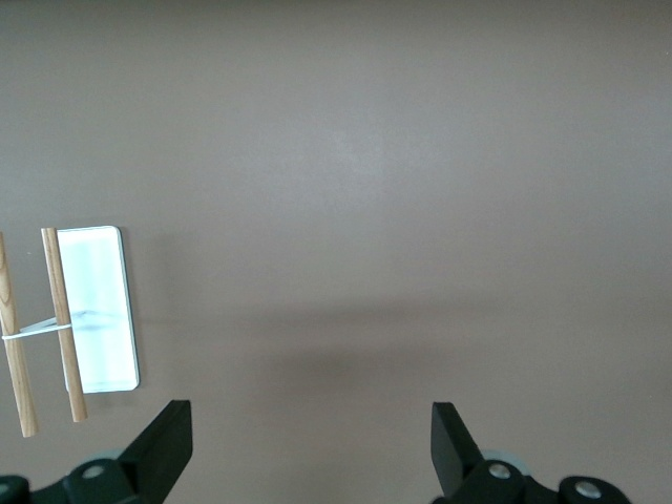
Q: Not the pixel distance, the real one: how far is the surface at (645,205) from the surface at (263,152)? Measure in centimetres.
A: 52.4 cm.
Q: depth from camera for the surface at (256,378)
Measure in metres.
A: 0.591 m.
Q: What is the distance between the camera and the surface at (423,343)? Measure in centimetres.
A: 57.7 cm.
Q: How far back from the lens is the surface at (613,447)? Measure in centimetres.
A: 58.3 cm.
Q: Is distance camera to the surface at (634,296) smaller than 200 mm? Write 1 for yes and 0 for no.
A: 0
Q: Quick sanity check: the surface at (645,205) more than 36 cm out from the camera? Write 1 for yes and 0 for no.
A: 1
